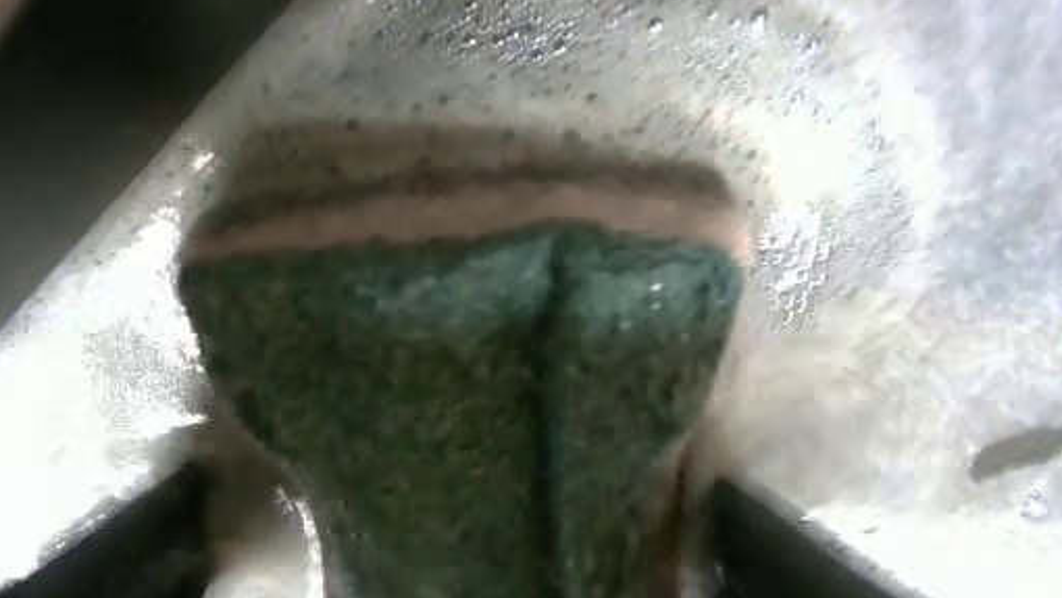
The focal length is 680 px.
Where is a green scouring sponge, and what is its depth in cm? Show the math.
Location: (463, 336)
Edges: (230, 399), (704, 399)
Span in the image = 704 - 230 = 474 px
True span: about 5.0 cm
Depth = focal length * true span / span in the image = 680 * 5.0 / 474 = 7.2 cm
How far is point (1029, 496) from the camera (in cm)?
9.2
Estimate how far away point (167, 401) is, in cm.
8.4
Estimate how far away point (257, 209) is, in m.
0.073
